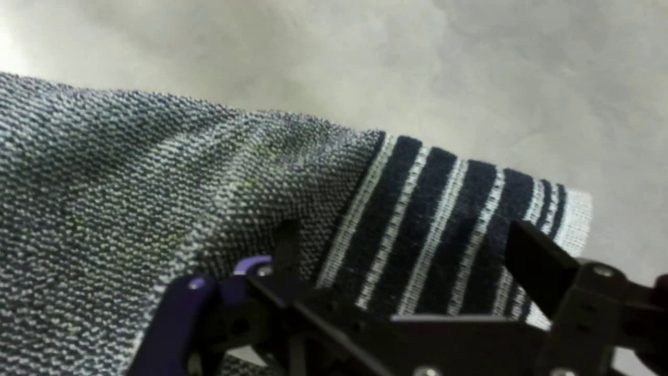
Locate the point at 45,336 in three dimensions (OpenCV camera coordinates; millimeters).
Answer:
(-102, 52, 136)

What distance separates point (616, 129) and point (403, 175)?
0.755 feet

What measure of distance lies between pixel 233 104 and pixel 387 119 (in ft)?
0.31

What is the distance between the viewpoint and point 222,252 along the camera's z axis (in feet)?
0.46

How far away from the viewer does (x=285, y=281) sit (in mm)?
110

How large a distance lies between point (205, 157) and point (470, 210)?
4.75 inches

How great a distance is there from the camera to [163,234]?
0.505ft

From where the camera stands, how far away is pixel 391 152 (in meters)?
0.18

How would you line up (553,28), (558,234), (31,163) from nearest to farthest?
1. (31,163)
2. (558,234)
3. (553,28)

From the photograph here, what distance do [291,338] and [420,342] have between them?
0.106ft

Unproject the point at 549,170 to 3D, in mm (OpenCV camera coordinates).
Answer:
(148, -14, 264)

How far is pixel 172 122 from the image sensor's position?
17.2 cm

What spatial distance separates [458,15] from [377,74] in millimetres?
103

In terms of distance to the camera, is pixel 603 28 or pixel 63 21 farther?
pixel 603 28

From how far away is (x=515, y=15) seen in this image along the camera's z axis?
321 mm

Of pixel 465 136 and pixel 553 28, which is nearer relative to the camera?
pixel 465 136

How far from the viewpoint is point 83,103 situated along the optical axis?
165 mm

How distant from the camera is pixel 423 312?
0.16 metres

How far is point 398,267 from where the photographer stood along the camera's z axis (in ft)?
0.54

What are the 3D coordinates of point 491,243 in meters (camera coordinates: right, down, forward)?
(0.069, 0.023, 0.168)

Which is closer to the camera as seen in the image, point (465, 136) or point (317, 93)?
point (317, 93)

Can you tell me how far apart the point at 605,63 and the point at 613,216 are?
0.495ft

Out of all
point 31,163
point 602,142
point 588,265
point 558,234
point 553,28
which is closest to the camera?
point 588,265
